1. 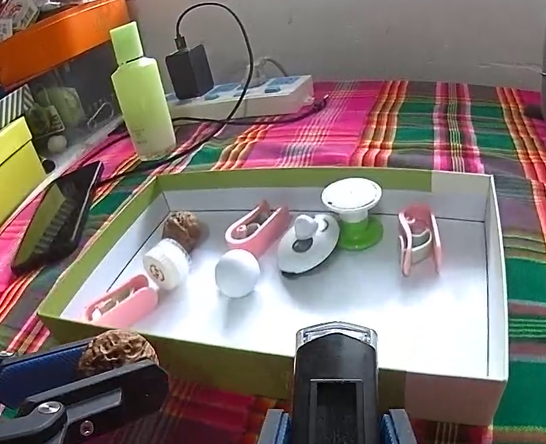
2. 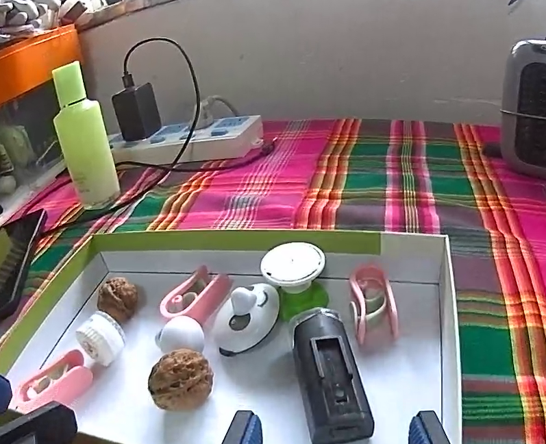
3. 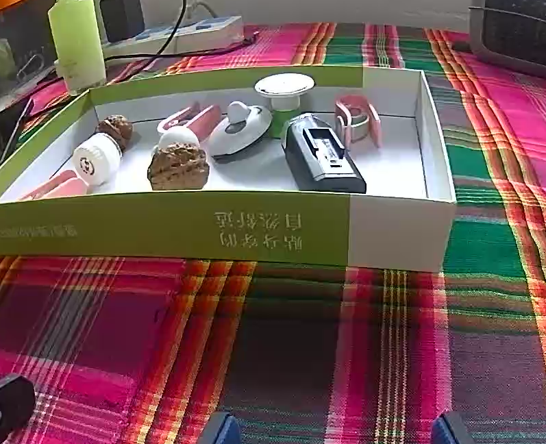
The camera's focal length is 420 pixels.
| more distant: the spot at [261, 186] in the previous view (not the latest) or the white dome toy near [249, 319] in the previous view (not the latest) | the spot at [261, 186] in the previous view (not the latest) |
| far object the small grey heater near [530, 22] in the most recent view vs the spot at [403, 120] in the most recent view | the small grey heater near [530, 22] in the most recent view |
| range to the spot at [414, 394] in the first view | 141 millimeters |
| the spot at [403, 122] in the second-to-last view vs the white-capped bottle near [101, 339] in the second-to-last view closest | the white-capped bottle near [101, 339] in the second-to-last view |
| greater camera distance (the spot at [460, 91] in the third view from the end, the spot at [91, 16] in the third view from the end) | the spot at [91, 16] in the third view from the end |
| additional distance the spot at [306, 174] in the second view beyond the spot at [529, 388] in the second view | 233 millimeters |
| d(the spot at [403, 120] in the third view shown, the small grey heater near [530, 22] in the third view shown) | 225 millimeters |
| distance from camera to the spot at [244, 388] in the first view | 180 millimeters |
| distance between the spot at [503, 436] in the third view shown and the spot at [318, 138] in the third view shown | 159 millimeters |
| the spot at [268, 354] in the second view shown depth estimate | 211 millimeters |
